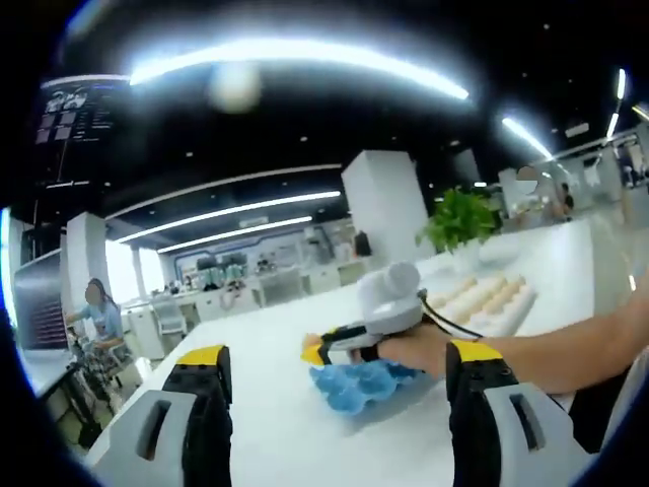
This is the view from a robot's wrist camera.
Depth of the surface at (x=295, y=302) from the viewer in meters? 1.06 m
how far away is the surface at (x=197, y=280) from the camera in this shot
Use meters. 4.66 m
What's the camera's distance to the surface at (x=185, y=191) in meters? 3.13 m
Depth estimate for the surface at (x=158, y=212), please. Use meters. 3.43 m
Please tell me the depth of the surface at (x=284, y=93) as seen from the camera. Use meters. 2.00 m
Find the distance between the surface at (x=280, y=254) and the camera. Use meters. 5.22 m
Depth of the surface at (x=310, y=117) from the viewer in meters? 2.59 m
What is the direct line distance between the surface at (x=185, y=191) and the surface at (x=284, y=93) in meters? 2.53 m
